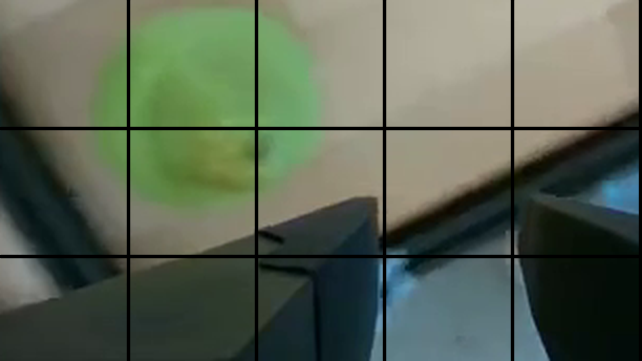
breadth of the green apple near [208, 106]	9.2cm
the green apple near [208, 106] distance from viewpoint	27.8cm
